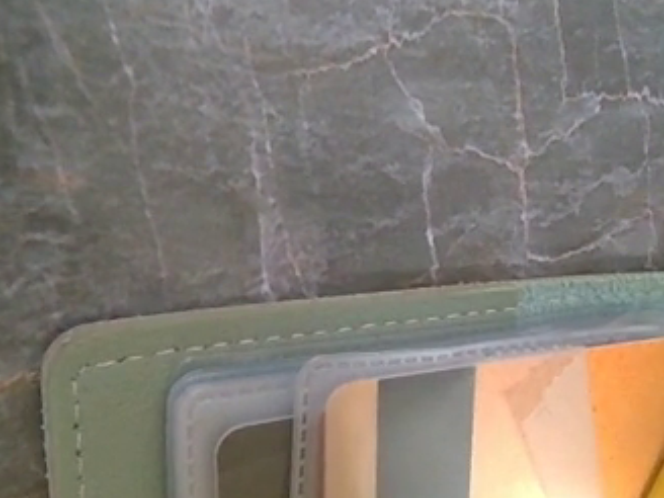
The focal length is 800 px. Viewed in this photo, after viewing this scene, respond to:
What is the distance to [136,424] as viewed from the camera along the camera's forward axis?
0.08 meters

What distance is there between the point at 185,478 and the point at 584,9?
7.3cm

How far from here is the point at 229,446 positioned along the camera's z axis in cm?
8.4

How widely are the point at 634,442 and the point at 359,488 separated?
0.04 metres

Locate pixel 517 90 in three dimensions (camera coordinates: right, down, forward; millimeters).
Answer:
(22, -19, 98)

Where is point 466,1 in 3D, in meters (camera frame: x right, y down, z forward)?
(0.015, -0.028, 0.092)

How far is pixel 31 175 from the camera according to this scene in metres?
0.07

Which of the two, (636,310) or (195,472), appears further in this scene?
(636,310)

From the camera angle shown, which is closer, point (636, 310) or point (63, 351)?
point (63, 351)

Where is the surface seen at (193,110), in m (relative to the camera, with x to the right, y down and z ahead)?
(-0.014, -0.013, 0.080)

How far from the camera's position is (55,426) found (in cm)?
7.9

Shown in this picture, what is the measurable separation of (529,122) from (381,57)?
2.3cm

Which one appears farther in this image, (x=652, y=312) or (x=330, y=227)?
(x=652, y=312)

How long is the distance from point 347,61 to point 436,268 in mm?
27

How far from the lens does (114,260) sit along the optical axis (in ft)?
0.26

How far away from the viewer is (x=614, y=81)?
0.10 meters

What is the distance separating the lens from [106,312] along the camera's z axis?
0.08 m

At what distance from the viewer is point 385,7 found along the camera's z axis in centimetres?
8.8

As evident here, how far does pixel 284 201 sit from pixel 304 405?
22mm

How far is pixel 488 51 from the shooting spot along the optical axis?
0.10m
